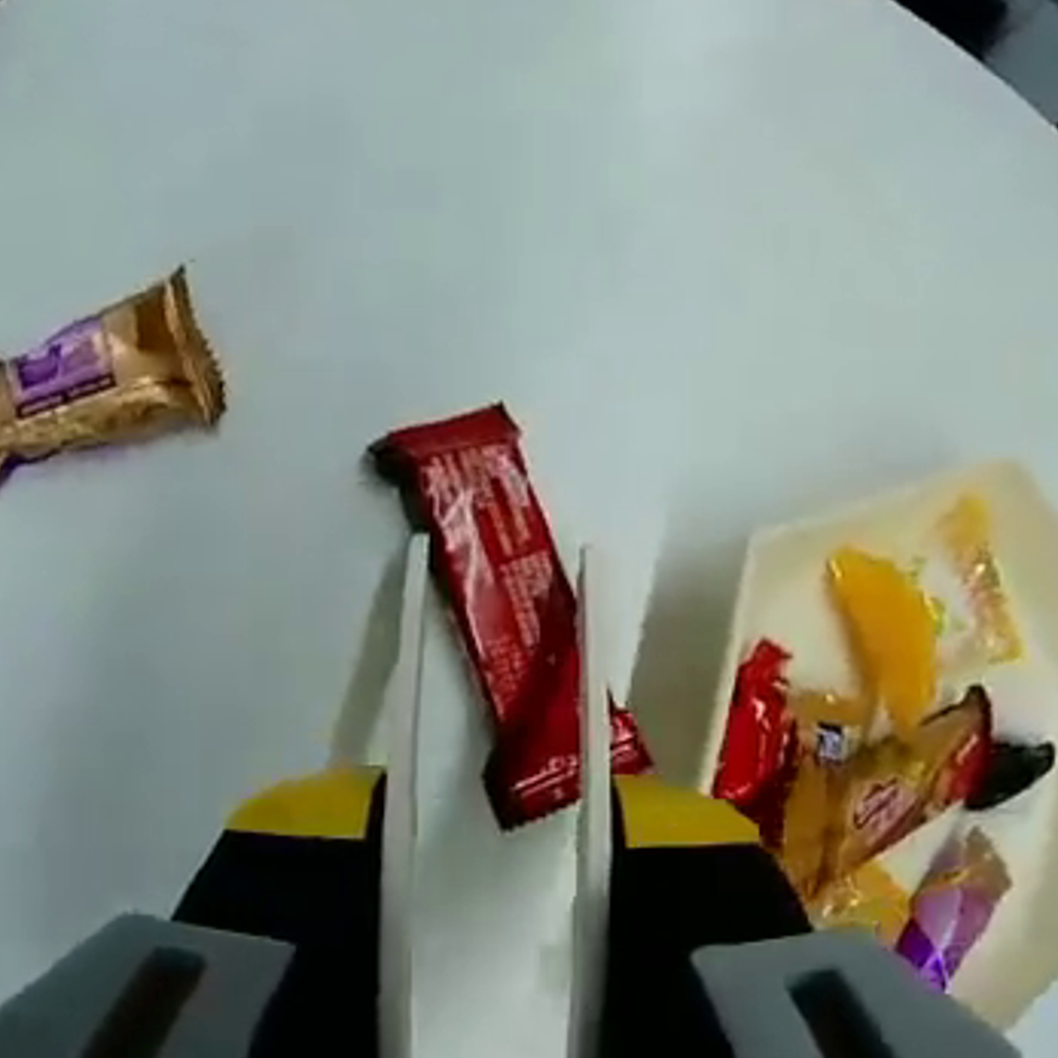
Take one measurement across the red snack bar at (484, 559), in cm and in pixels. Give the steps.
Physical size ≈ 9.0 cm
Opposite edges: (436, 421), (569, 804)
Size in the image = √((569 - 436)² + (804 - 421)²) = 405 px
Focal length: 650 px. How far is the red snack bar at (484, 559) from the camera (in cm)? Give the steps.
Depth = focal length · physical size / size in the image = 650 · 9.0 / 405 = 14.4 cm
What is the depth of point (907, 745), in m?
0.128
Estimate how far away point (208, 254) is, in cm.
16.4
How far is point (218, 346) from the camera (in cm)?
15.7
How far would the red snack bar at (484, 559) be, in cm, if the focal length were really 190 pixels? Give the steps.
Depth = focal length · physical size / size in the image = 190 · 9.0 / 405 = 4.2 cm
